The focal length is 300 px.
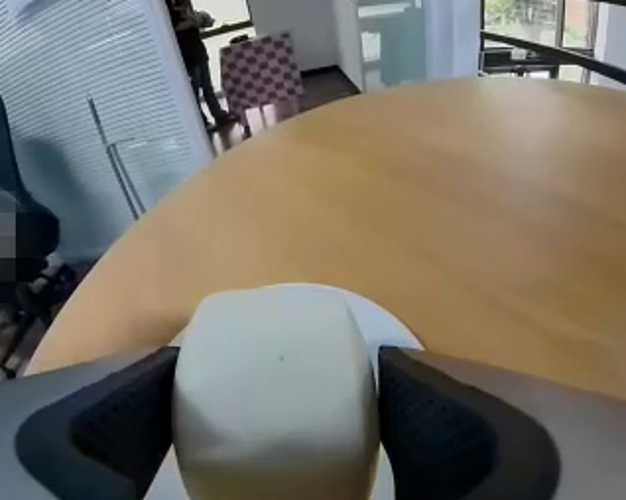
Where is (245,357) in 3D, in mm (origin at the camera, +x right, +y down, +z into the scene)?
(-18, 29, 78)

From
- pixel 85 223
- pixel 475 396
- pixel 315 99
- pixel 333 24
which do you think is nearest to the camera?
pixel 475 396

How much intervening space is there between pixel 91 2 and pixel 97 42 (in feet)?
0.466

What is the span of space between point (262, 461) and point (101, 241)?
1652mm

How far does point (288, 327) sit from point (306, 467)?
0.122ft

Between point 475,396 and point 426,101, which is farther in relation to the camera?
point 426,101

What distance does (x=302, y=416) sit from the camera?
7.2 cm

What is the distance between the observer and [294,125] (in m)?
0.429

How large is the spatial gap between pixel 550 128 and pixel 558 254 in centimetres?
23.0

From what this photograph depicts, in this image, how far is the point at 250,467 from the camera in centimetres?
6.8

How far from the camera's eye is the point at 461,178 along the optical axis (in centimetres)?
25.9

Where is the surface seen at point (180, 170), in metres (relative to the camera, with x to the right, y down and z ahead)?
(-0.548, -0.321, 1.121)

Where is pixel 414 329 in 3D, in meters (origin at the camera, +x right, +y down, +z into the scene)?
(0.057, 0.045, 0.166)

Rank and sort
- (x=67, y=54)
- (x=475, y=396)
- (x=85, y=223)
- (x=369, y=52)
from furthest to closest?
(x=369, y=52), (x=85, y=223), (x=67, y=54), (x=475, y=396)

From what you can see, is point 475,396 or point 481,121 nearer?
point 475,396

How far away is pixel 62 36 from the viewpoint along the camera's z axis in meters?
0.675

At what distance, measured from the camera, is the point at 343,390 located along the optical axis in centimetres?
7.6

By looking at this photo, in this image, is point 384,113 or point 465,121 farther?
point 384,113

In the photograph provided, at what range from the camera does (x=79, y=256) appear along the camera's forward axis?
4.544ft

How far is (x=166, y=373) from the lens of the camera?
7.8 centimetres

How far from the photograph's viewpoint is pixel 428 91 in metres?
0.454

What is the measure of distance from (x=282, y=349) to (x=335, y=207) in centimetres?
19.2

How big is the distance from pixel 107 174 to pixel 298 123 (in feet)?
3.596
